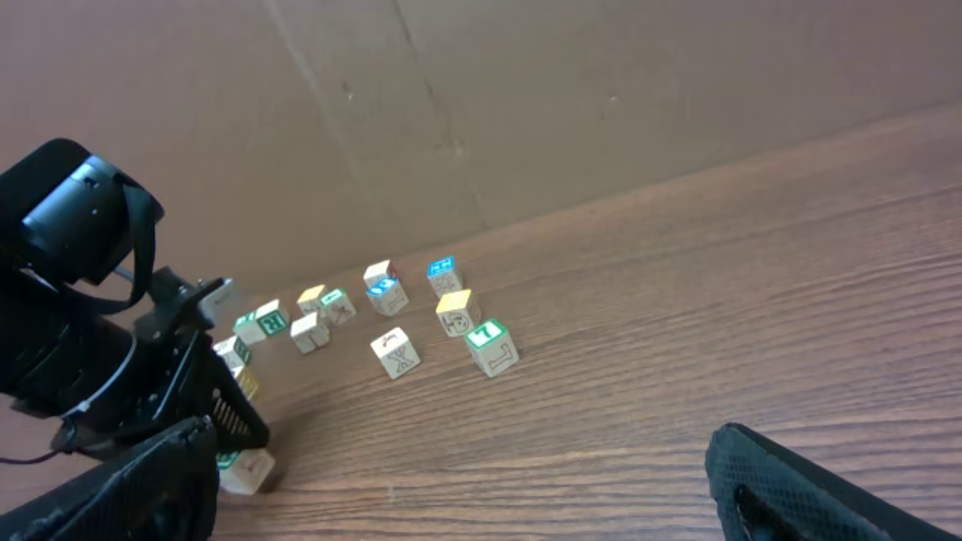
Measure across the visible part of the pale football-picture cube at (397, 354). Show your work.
Real size ≈ 3.8 cm
Edge pixels: (385, 335), (407, 371)
Size in the image = √((407 − 385)² + (371 − 335)²) = 42 px
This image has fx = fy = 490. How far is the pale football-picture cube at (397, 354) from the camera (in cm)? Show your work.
Depth = focal length × real size / size in the image = 490 × 3.8 / 42 = 44.3 cm
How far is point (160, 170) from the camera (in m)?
0.700
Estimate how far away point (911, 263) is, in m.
0.329
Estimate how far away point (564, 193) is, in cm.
61.0
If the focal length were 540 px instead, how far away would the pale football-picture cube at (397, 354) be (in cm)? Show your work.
Depth = focal length × real size / size in the image = 540 × 3.8 / 42 = 48.9 cm
